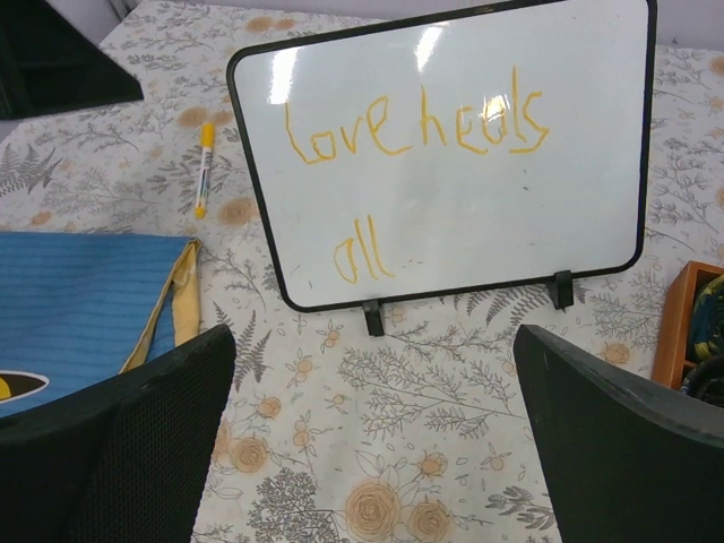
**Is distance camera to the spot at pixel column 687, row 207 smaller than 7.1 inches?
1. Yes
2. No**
2

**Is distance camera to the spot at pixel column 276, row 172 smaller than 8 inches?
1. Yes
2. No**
2

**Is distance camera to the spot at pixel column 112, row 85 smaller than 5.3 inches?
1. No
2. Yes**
1

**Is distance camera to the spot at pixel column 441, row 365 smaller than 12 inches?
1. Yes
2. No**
2

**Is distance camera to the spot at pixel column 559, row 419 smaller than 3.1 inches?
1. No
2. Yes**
1

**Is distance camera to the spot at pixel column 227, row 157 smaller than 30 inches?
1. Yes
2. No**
1

